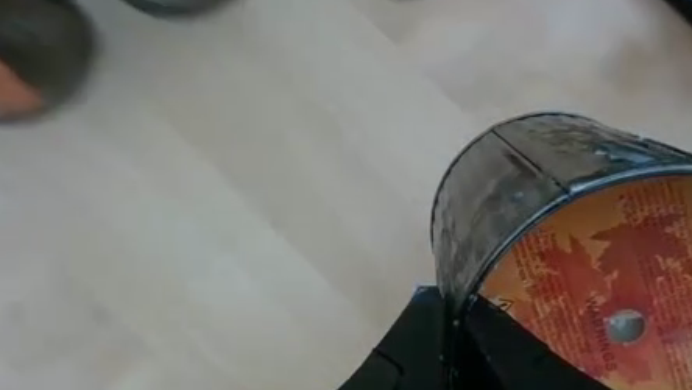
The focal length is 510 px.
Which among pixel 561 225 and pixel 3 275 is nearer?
pixel 561 225

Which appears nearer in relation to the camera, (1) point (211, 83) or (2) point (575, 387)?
(2) point (575, 387)

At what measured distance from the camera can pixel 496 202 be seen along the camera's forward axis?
10.1cm

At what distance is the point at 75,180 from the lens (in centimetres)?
24.4

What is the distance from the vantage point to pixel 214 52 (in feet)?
0.884

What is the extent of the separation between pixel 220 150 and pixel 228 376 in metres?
0.107

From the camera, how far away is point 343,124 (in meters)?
0.267

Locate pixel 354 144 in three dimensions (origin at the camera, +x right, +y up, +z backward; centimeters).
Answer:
(0.5, 2.6, -26.4)

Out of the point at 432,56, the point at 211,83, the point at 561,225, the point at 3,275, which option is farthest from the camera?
the point at 432,56

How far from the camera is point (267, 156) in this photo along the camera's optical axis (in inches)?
10.11

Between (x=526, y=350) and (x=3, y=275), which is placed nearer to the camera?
(x=526, y=350)

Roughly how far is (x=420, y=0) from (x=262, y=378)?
0.371m

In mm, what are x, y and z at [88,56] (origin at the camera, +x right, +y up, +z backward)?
(-125, 67, -259)

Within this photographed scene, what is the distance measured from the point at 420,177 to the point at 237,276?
0.104 metres

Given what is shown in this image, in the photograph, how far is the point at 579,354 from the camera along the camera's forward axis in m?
0.119

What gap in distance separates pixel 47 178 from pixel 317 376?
153mm

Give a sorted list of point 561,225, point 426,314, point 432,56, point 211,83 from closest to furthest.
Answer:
1. point 426,314
2. point 561,225
3. point 211,83
4. point 432,56

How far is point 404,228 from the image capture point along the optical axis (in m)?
0.254

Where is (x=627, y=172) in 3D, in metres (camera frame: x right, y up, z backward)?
(0.049, 0.004, -0.084)

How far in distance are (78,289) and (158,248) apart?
0.170 meters

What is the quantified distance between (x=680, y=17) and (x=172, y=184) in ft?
1.743

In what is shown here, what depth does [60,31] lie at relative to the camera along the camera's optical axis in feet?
0.752

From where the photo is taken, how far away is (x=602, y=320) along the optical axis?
0.388 feet
